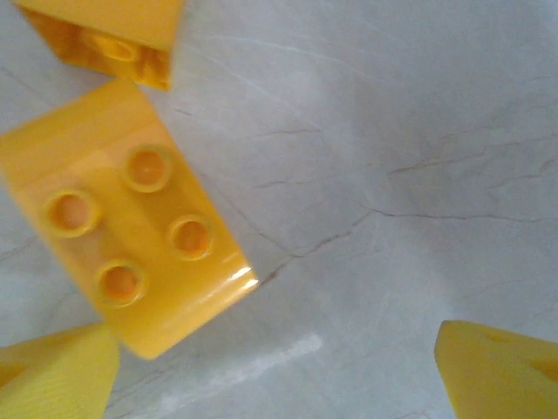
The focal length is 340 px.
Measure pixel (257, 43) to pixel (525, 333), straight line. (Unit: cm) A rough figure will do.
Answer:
17 centimeters
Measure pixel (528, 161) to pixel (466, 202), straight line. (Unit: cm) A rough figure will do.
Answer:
4 centimeters
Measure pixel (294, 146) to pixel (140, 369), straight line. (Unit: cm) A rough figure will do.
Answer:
9 centimeters
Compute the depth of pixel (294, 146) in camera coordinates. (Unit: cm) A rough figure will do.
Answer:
12 centimeters
